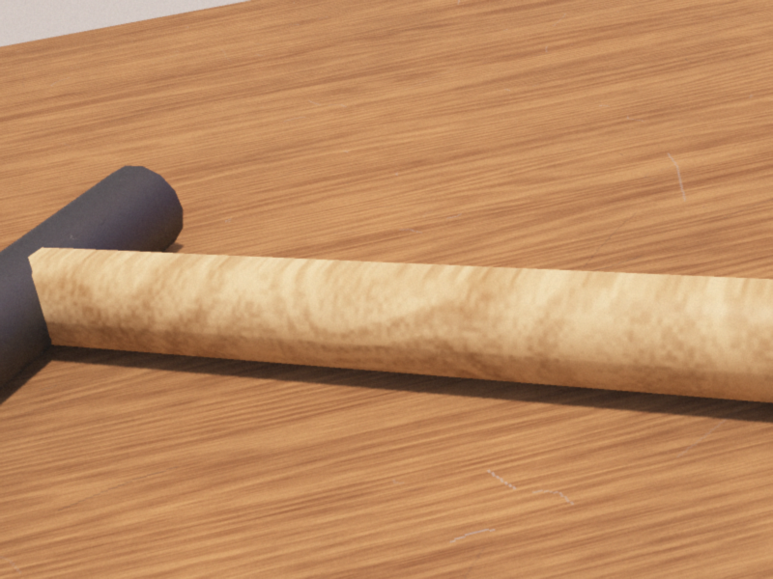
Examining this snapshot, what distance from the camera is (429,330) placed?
0.266 meters

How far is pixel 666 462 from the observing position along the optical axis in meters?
0.241

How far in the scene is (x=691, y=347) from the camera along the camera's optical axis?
0.245 meters

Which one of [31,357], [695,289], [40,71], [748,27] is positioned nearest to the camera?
[695,289]

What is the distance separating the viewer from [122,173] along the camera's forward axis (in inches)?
14.02

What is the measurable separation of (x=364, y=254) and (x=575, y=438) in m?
0.112

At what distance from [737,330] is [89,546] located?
0.132m

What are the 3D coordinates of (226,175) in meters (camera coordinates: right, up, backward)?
(-0.054, 0.038, -0.420)

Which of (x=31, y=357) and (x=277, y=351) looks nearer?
(x=277, y=351)

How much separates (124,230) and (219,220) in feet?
0.169

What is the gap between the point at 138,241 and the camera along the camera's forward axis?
34.2 centimetres

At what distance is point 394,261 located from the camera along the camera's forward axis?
0.341 metres

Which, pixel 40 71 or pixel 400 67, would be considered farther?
pixel 40 71

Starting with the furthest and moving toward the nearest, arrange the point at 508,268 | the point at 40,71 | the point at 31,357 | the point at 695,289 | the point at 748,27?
the point at 40,71 > the point at 748,27 > the point at 31,357 > the point at 508,268 > the point at 695,289

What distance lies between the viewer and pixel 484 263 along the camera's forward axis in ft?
1.086

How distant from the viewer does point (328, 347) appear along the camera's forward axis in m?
0.278

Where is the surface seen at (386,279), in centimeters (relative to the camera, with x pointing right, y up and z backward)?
(0.0, 0.2, -27.4)

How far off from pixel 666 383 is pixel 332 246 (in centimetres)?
13.0

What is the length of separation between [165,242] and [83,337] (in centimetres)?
5.8

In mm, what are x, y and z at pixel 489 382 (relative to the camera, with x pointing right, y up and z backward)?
(23, -21, -277)

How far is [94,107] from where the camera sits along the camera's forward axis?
0.514 metres
